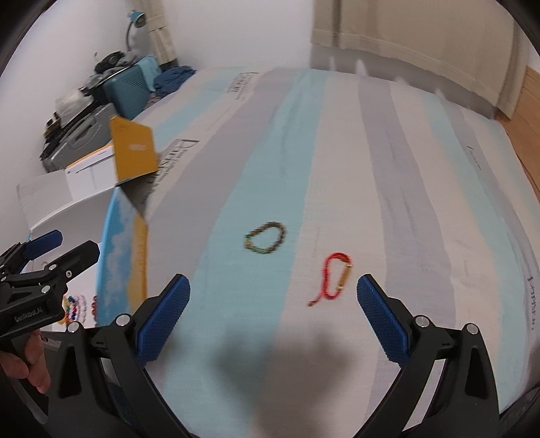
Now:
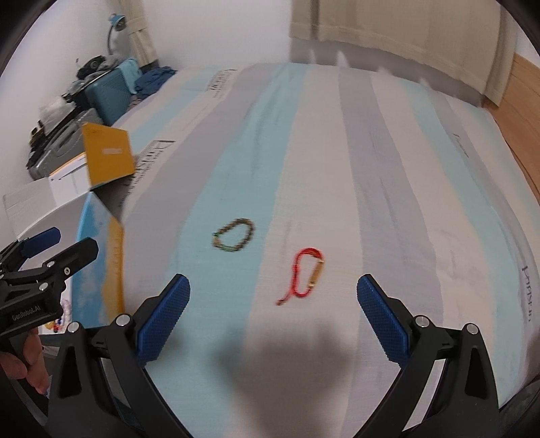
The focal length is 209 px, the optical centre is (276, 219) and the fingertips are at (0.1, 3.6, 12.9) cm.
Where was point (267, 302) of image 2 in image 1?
[300, 303]
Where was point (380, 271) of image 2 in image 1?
[400, 276]
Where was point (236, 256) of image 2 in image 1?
[268, 258]
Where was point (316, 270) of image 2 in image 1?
[344, 274]
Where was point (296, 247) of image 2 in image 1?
[325, 251]
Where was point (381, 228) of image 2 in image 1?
[402, 236]
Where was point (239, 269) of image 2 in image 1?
[271, 271]
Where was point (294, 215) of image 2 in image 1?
[323, 221]
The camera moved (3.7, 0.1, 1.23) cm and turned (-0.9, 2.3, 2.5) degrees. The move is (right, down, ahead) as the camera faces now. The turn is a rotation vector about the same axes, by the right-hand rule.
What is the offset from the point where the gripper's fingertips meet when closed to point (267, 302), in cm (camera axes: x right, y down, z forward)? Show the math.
In image 1: (300, 303)
Lens distortion: small
With the camera's turn undone = (300, 303) rotated by (0.9, -2.3, -2.5) degrees = (295, 298)
Parallax in x = 295 - 267 = 28 px
Pixels from centre = 295 - 276 = 19 px
Depth = (focal length * move right - pixels from centre * move ahead) / parallax = (209 * 3.7 - 19 * 1.23) / 28 = (773.3 - 23.37) / 28 = 749.93 / 28 = 26.8 cm
Right of the camera ≈ -1.1 cm
Down from the camera ≈ 11.3 cm
Offset = (right, down, depth) - fingertips = (-1.1, 11.3, 26.8) - (0.1, 3.6, 12.9) = (-1.2, 7.7, 13.9) cm
If I closed now, would that point be between the fingertips? no
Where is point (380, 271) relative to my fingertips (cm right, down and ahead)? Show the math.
In image 1: (400, 276)
Lens distortion: too large to triangulate
Depth by eye ≈ 27.3 cm
Right of the camera ≈ 15.3 cm
Down from the camera ≈ 7.6 cm
Offset = (right, down, depth) - fingertips = (15.3, 7.6, 27.3) - (0.1, 3.6, 12.9) = (15.2, 4.0, 14.4) cm
If I closed now, would that point be between the fingertips? no
